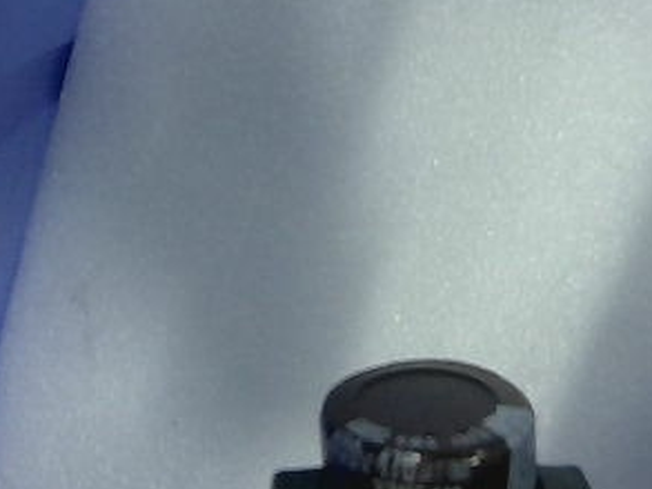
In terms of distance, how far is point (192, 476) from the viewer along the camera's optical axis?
0.230 m

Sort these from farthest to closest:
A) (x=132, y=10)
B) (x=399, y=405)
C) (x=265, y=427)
(x=265, y=427) > (x=132, y=10) > (x=399, y=405)

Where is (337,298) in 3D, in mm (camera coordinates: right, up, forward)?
(2, -11, 217)

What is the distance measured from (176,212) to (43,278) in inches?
1.25

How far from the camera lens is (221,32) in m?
0.199

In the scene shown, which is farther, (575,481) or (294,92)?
(294,92)

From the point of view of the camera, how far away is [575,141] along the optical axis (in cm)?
20.6

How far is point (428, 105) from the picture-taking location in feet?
0.668

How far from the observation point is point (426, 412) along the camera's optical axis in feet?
0.467

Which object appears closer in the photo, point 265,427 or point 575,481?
point 575,481

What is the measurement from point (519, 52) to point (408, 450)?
97mm

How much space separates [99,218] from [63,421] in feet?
0.153

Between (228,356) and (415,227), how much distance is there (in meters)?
0.048

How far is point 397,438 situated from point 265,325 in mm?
87

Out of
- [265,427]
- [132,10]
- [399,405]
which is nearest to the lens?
[399,405]

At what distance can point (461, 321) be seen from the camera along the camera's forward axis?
8.60 inches

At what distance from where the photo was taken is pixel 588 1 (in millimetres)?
197

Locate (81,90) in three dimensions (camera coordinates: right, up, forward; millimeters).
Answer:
(-48, 31, 203)

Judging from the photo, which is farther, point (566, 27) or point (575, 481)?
point (566, 27)

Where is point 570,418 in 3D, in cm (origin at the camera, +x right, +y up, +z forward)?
(5.3, -3.8, 22.5)

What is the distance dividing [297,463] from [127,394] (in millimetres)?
39

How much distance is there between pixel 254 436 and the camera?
0.227 meters

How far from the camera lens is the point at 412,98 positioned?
203 mm
